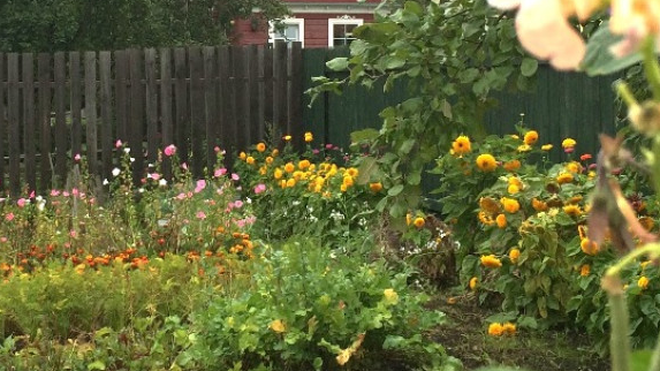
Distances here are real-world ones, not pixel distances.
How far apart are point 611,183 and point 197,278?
4469 mm

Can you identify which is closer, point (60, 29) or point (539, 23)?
point (539, 23)

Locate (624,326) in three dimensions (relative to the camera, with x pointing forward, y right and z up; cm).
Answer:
(30, 7, -4)

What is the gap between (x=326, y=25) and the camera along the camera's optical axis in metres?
34.8

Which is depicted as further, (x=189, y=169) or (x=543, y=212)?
(x=189, y=169)

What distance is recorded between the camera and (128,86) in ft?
30.3

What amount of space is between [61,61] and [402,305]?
5.95 meters

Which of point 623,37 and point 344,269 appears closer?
point 623,37

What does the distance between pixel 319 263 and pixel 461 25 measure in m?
1.68

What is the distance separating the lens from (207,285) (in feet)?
14.9

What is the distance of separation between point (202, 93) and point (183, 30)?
13168mm

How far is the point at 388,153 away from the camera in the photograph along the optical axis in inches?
120

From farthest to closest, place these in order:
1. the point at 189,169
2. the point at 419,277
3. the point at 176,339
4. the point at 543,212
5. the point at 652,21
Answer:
the point at 189,169, the point at 419,277, the point at 543,212, the point at 176,339, the point at 652,21

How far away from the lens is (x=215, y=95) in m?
9.44

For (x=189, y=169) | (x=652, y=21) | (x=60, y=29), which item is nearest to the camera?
(x=652, y=21)

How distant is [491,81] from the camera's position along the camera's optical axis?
257 cm

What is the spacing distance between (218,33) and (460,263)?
60.5 feet

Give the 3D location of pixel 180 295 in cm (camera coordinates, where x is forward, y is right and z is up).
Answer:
(451, -59, -44)

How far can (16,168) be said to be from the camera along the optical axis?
903 cm

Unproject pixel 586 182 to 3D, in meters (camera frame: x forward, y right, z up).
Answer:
(4.80, 1.03, 0.01)

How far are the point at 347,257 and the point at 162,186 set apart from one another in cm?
284

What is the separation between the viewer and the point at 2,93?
9055 mm

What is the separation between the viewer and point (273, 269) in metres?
4.13
